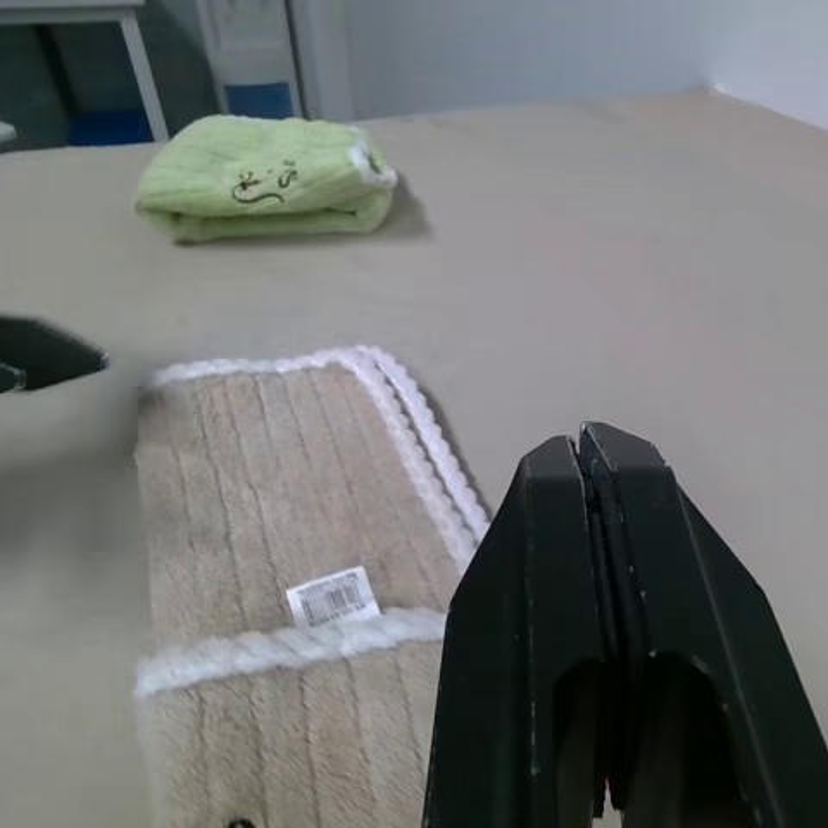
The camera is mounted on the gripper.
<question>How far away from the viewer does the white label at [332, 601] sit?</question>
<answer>It's about 214 mm away.</answer>
